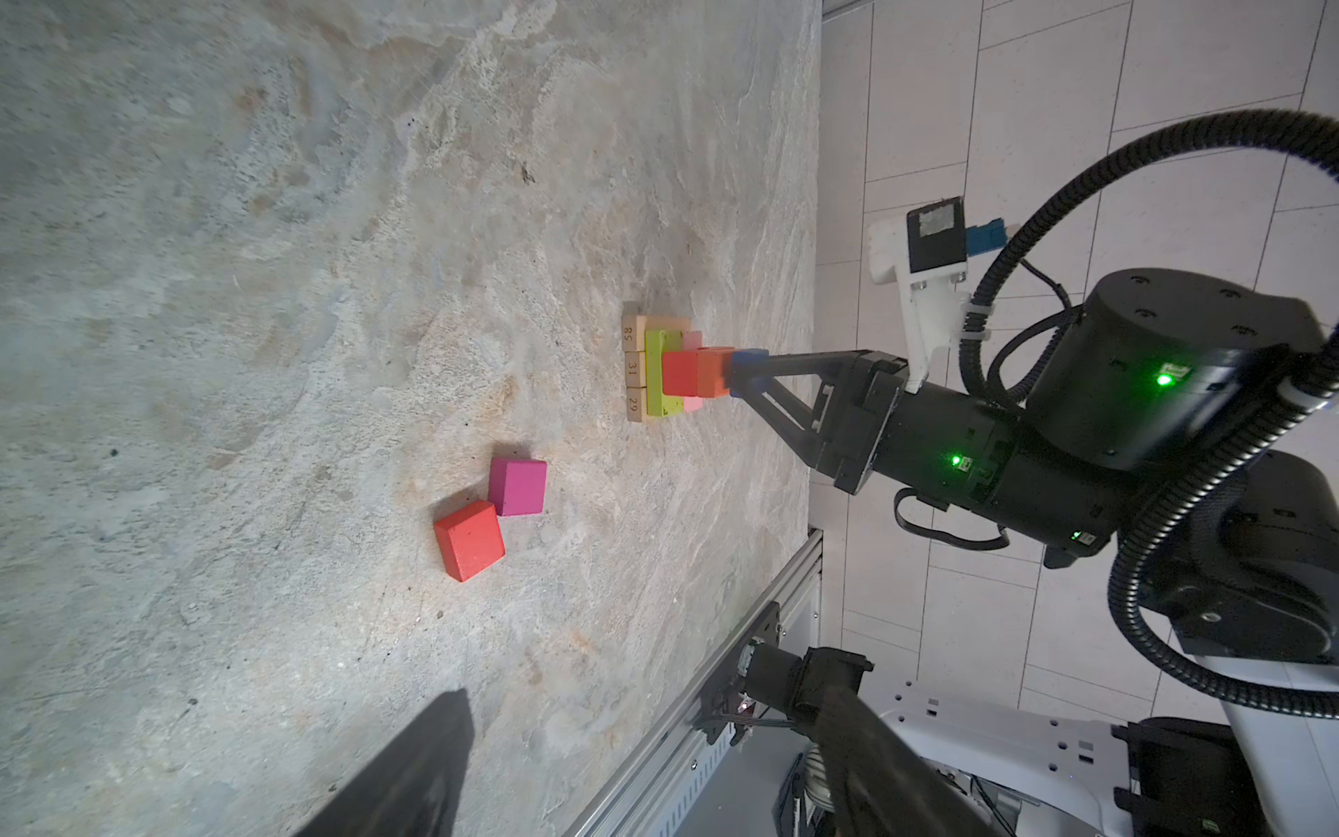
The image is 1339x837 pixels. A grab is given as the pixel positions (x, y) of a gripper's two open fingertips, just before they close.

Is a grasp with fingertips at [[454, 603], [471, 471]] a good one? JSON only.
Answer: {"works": true}

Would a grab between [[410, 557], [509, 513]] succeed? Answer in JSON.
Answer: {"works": false, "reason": "blocked"}

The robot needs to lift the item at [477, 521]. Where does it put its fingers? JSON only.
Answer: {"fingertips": [[441, 474], [486, 594]]}

